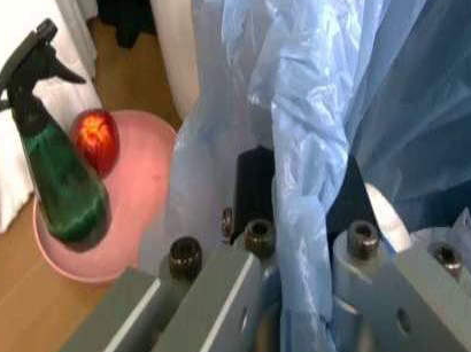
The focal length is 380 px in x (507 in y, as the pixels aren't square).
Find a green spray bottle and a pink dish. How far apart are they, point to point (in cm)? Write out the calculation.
Green spray bottle: at (74, 197), depth ≈ 45.5 cm
Pink dish: at (138, 179), depth ≈ 54.3 cm
Difference in the image plane ≈ 5.1 cm
Depth difference = 54.3 − 45.5 = 8.8 cm
Straight-line distance = √(difference in the image plane² + depth difference²) = √(5.1² + 8.8²) = 10.2 cm
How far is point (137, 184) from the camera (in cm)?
54.1
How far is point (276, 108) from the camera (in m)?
0.10
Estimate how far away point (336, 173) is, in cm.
10.4
